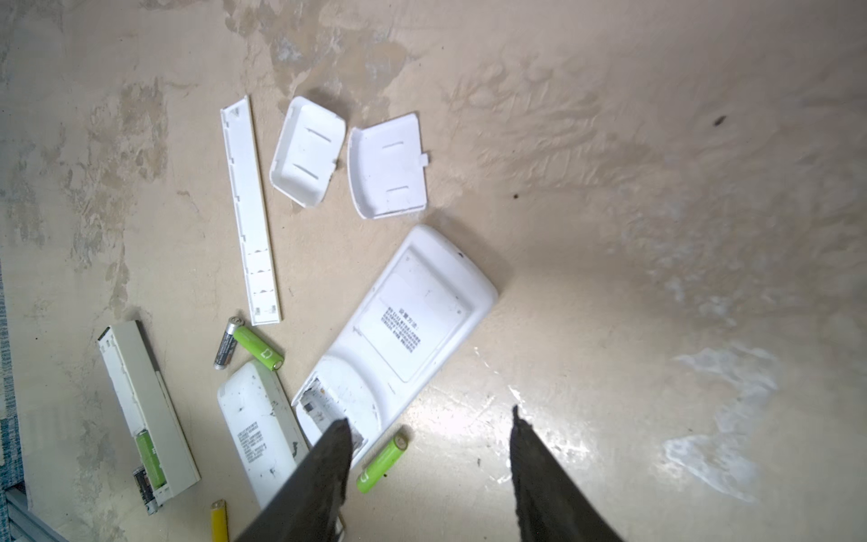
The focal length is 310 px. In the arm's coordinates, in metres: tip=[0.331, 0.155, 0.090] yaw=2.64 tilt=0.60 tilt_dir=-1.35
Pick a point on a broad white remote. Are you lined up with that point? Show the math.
Broad white remote: pixel (412, 319)
Spot straight below the gripper: (482, 365)
Gap right in the image ≈ -0.032 m
Gap up in the image ≈ 0.023 m
Image right, in the arm's axes = (cos(yaw), sin(yaw)) = (cos(2.64), sin(2.64)) = (-0.877, 0.481)
Image up, in the arm's axes = (-sin(yaw), cos(yaw)) = (-0.481, -0.877)
Move = gap right × image right + gap up × image up = -0.032 × (-0.877, 0.481) + 0.023 × (-0.481, -0.877) = (0.017, -0.036) m
Goal = tip + move = (0.331, 0.155) + (0.017, -0.036) = (0.348, 0.119) m
Distance to move = √(0.017² + (-0.036)²) = 0.040 m
Lined up (within 0.02 m)? 0.040 ≥ 0.02, so no
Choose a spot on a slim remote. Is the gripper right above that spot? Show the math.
Slim remote: pixel (140, 375)
Spot straight below the gripper: (482, 365)
Gap right in the image ≈ -0.304 m
Gap up in the image ≈ -0.044 m
Image right, in the arm's axes = (cos(yaw), sin(yaw)) = (cos(2.64), sin(2.64)) = (-0.877, 0.481)
Image up, in the arm's axes = (-sin(yaw), cos(yaw)) = (-0.481, -0.877)
Move = gap right × image right + gap up × image up = -0.304 × (-0.877, 0.481) + (-0.044) × (-0.481, -0.877) = (0.288, -0.108) m
Goal = tip + move = (0.331, 0.155) + (0.288, -0.108) = (0.619, 0.047) m
Distance to move = √(0.288² + (-0.108)²) = 0.308 m
Lined up (within 0.02 m)? 0.308 ≥ 0.02, so no
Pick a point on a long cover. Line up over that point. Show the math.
Long cover: pixel (249, 211)
Spot straight below the gripper: (482, 365)
Gap right in the image ≈ -0.170 m
Gap up in the image ≈ 0.085 m
Image right, in the arm's axes = (cos(yaw), sin(yaw)) = (cos(2.64), sin(2.64)) = (-0.877, 0.481)
Image up, in the arm's axes = (-sin(yaw), cos(yaw)) = (-0.481, -0.877)
Move = gap right × image right + gap up × image up = -0.170 × (-0.877, 0.481) + 0.085 × (-0.481, -0.877) = (0.108, -0.156) m
Goal = tip + move = (0.331, 0.155) + (0.108, -0.156) = (0.439, -0.001) m
Distance to move = √(0.108² + (-0.156)²) = 0.190 m
Lined up before moving (within 0.02 m)? 0.190 ≥ 0.02, so no
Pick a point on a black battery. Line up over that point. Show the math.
Black battery: pixel (226, 343)
Spot straight below the gripper: (482, 365)
Gap right in the image ≈ -0.194 m
Gap up in the image ≈ -0.007 m, ignoring height (the point only appears above the landing spot because of the viewpoint)
Image right, in the arm's axes = (cos(yaw), sin(yaw)) = (cos(2.64), sin(2.64)) = (-0.877, 0.481)
Image up, in the arm's axes = (-sin(yaw), cos(yaw)) = (-0.481, -0.877)
Move = gap right × image right + gap up × image up = -0.194 × (-0.877, 0.481) + (-0.007) × (-0.481, -0.877) = (0.174, -0.087) m
Goal = tip + move = (0.331, 0.155) + (0.174, -0.087) = (0.505, 0.068) m
Distance to move = √(0.174² + (-0.087)²) = 0.195 m
Lined up before moving (within 0.02 m)? 0.195 ≥ 0.02, so no
